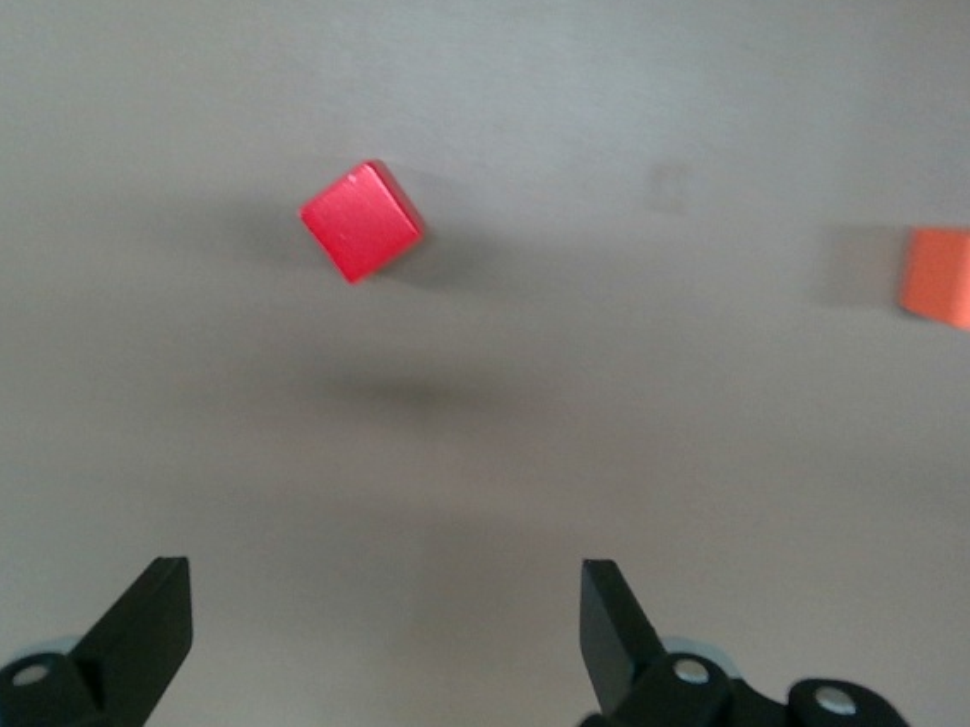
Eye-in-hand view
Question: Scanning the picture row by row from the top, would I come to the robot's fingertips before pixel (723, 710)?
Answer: Yes.

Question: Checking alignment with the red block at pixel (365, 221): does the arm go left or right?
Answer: left

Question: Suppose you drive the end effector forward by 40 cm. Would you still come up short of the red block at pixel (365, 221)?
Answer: No.

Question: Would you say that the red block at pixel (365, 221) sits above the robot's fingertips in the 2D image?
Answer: Yes.

